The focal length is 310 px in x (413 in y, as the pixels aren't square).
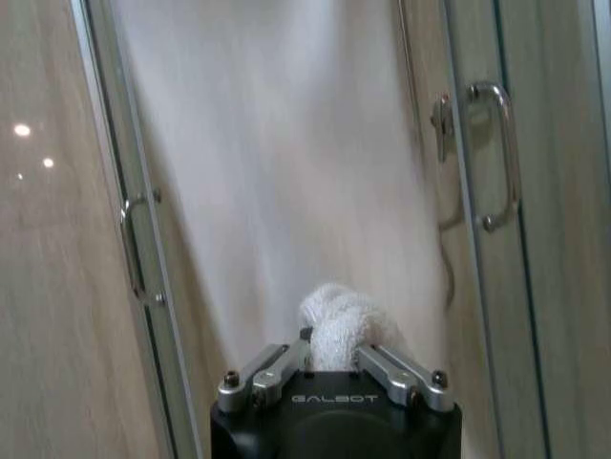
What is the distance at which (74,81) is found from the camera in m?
0.654

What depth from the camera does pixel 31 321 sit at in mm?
635

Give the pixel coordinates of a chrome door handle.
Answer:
(512, 158)

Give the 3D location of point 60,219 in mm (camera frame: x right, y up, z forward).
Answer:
(-518, 25, 646)

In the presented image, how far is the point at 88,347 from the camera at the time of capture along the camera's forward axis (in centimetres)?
66.6

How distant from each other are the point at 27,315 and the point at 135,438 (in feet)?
0.971

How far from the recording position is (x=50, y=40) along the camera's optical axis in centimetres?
64.3

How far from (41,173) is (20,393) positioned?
0.339m

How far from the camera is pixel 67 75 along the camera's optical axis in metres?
0.650

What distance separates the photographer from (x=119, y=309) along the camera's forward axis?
0.684m

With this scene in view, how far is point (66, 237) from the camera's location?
2.134ft

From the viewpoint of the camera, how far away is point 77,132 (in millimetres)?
656

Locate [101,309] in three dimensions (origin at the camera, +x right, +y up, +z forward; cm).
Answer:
(-45.1, -12.0, 67.4)

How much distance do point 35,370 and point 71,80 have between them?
0.457 meters

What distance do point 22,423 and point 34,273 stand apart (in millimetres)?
229
